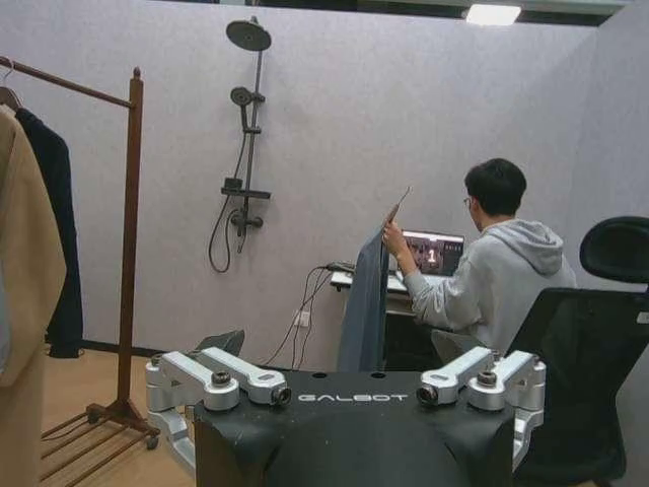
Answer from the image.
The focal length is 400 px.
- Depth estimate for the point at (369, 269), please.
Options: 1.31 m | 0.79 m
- 1.31 m
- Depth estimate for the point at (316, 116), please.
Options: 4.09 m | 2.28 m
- 2.28 m
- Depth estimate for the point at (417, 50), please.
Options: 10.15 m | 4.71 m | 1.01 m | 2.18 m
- 2.18 m
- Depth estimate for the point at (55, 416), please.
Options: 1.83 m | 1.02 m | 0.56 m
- 1.83 m
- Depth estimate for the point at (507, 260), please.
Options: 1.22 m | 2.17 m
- 1.22 m
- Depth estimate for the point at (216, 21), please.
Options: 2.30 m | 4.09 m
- 2.30 m
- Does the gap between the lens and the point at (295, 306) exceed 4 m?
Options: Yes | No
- No
